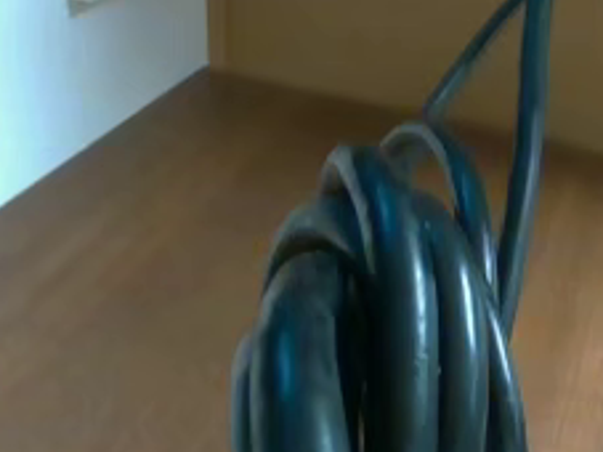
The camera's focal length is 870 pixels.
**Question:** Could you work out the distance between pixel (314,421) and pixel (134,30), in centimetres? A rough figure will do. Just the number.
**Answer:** 88

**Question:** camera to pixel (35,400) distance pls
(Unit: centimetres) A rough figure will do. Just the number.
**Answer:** 58

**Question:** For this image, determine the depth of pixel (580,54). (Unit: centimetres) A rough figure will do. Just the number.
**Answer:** 87

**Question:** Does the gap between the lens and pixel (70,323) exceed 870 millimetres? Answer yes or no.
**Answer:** no

